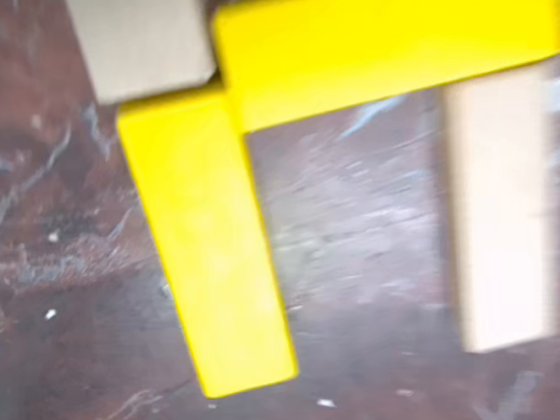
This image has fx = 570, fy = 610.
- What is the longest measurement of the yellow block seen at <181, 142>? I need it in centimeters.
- 9.2 cm
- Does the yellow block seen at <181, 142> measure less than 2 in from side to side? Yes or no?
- Yes
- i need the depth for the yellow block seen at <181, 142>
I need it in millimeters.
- 151 mm
